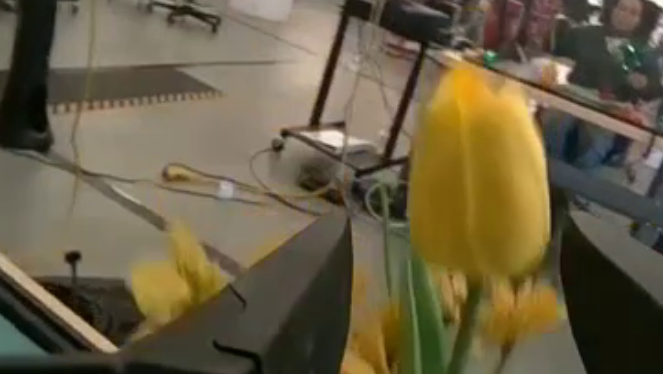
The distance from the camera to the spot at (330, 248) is 8.8 cm.
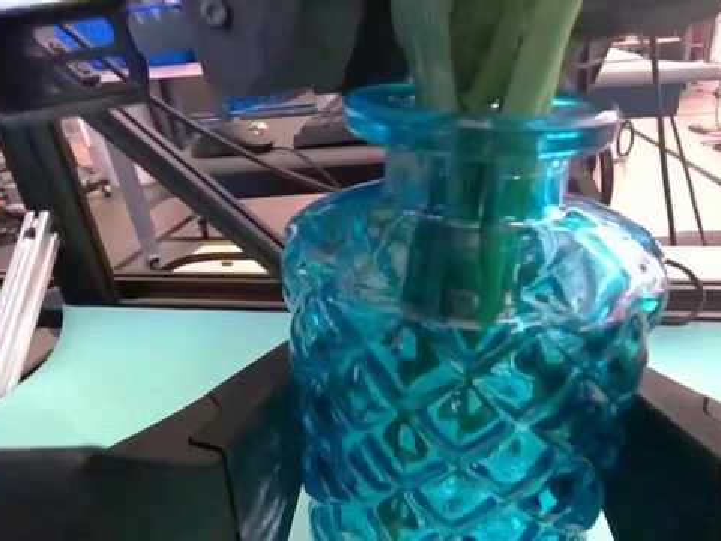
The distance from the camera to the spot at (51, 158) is 36.1 cm.
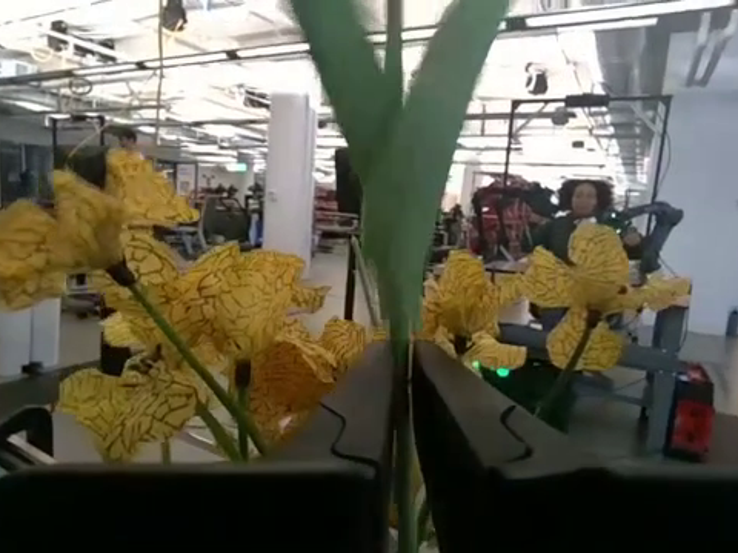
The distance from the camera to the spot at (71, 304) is 398.3 cm.
